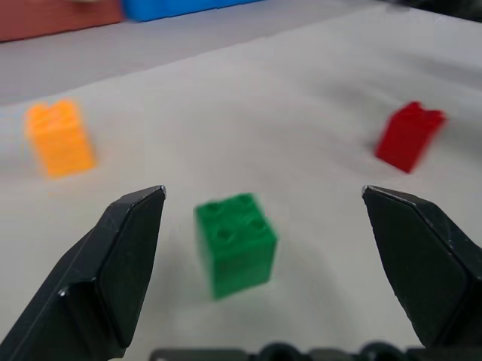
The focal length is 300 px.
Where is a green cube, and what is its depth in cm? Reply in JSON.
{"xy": [234, 241], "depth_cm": 12.6}
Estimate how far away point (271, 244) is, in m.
0.128
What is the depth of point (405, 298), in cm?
7.9
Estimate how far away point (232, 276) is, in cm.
13.4
